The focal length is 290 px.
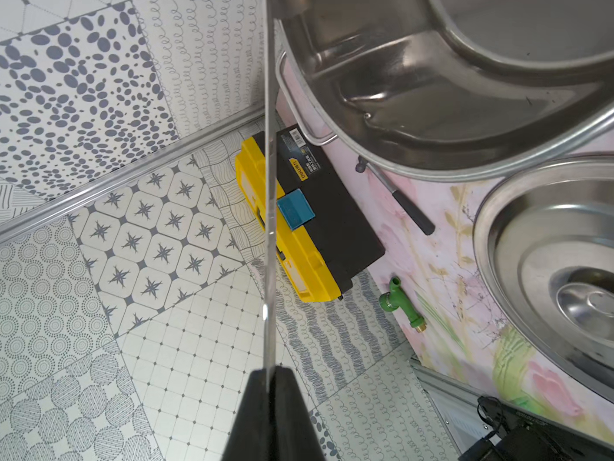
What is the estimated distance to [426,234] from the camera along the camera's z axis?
0.484m

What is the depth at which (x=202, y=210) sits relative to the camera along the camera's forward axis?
73.6 cm

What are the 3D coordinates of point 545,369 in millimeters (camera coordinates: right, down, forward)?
(304, 167, 434)

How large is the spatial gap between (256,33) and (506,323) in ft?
2.032

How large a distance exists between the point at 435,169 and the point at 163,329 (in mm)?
678

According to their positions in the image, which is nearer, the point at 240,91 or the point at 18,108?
the point at 18,108

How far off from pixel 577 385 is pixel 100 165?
0.886 m

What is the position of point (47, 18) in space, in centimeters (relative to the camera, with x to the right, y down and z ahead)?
(-32.5, -24.7, 31.4)

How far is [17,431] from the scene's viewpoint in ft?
1.814

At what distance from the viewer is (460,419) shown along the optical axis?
693mm

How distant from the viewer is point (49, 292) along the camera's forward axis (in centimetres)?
61.0

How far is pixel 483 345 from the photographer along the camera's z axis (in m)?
0.518

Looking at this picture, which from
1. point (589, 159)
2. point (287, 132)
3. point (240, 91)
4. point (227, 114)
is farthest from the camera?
point (227, 114)

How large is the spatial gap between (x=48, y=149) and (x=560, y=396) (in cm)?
88.3

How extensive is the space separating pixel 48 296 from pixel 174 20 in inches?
24.64

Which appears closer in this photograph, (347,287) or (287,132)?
(347,287)

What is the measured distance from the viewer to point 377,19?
0.287m

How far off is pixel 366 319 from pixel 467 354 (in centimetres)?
26.2

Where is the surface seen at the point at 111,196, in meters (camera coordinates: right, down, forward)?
(-0.502, -0.082, 0.682)

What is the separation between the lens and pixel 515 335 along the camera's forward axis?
45.0cm

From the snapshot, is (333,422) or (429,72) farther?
(333,422)

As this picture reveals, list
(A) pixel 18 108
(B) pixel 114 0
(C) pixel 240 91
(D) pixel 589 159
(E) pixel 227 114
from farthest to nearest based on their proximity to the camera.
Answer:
(E) pixel 227 114 → (C) pixel 240 91 → (A) pixel 18 108 → (B) pixel 114 0 → (D) pixel 589 159

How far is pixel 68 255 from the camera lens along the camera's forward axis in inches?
24.97
